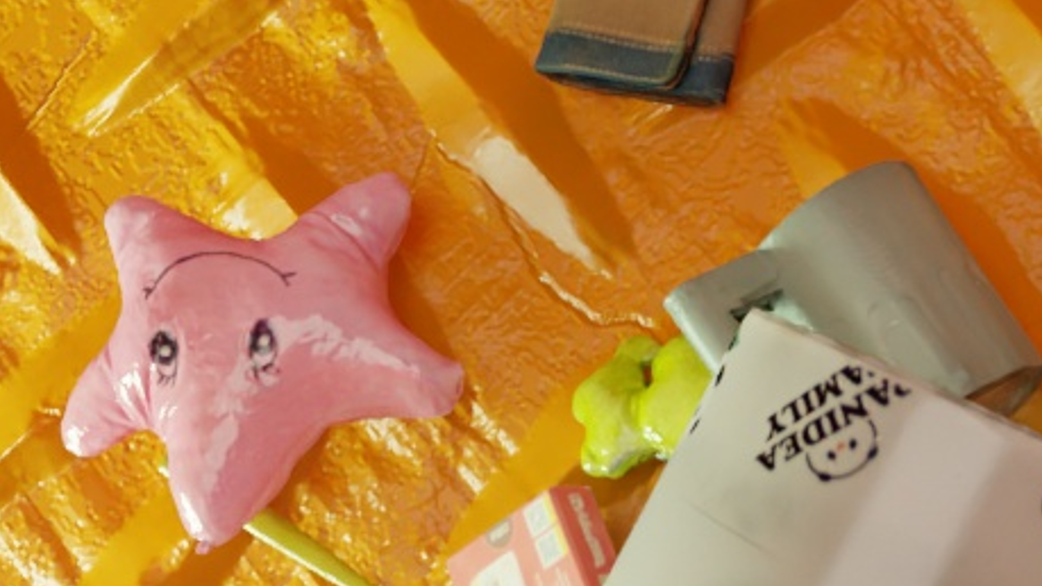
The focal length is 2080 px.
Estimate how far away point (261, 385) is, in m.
0.884
